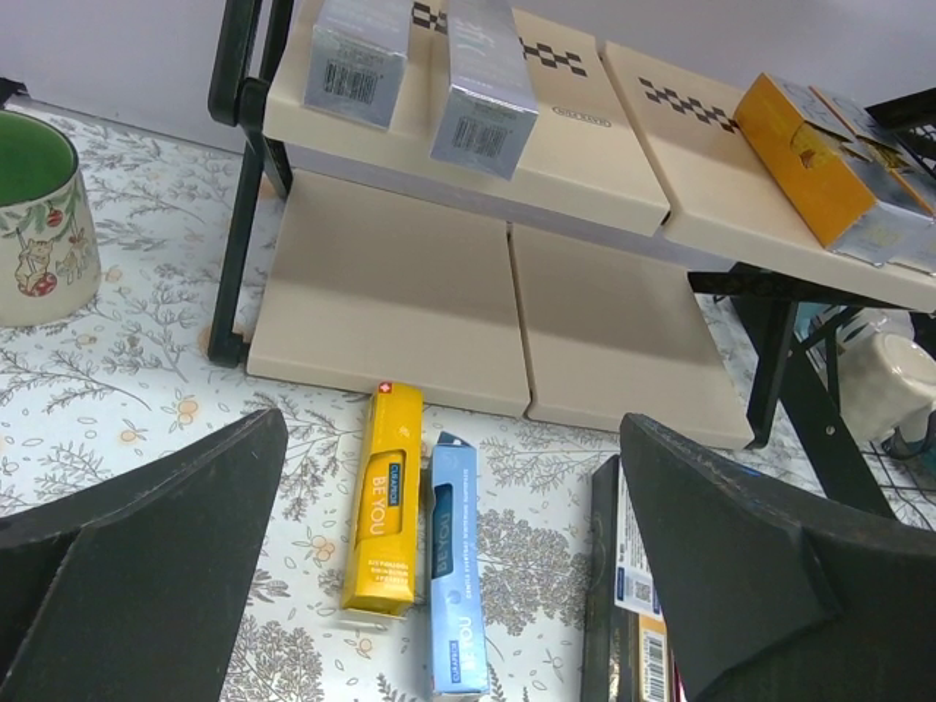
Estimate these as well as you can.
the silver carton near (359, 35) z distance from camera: 0.25 m
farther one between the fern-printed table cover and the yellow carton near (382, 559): The fern-printed table cover
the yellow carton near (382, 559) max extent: 0.16 m
